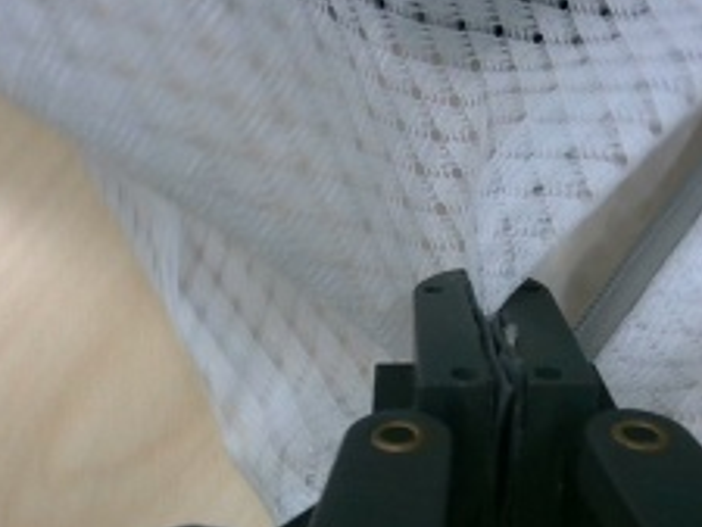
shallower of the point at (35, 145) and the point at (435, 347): the point at (435, 347)
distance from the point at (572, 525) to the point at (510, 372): 1.9 centimeters
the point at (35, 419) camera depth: 14.8 centimeters
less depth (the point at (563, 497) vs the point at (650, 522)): the point at (650, 522)
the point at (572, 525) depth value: 7.4 centimeters
